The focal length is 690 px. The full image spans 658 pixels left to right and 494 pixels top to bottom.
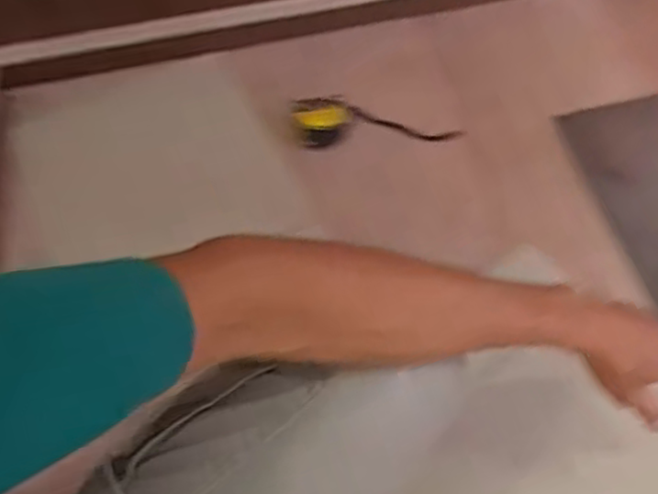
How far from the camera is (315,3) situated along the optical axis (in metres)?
1.125

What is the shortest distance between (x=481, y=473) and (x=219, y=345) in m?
0.415

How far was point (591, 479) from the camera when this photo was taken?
0.687 m

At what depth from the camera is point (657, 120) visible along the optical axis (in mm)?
962

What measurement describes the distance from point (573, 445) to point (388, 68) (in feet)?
2.333

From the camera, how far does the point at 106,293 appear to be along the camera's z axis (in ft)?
1.079

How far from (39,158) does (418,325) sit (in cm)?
90.2

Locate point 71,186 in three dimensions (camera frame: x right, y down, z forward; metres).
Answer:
(-0.412, -0.099, 1.170)

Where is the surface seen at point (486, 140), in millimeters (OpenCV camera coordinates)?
(226, -152, 970)

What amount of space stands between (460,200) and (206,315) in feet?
2.184

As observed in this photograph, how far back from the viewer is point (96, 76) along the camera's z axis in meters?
1.127

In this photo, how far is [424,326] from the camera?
0.425 meters

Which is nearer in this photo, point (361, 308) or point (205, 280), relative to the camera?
point (205, 280)

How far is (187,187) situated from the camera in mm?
1195

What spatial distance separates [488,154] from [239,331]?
671mm

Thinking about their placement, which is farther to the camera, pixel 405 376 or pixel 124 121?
pixel 124 121

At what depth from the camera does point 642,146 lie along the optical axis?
95.3 centimetres

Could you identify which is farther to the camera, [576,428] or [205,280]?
[576,428]

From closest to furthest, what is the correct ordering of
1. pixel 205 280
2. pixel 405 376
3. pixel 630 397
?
pixel 205 280, pixel 405 376, pixel 630 397

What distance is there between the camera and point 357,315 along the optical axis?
1.324ft

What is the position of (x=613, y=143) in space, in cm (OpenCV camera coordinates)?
(41.4, -15.0, 96.4)

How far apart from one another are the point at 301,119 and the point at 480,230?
0.956ft

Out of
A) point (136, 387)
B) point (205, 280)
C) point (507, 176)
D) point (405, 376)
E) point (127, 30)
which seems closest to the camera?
point (136, 387)
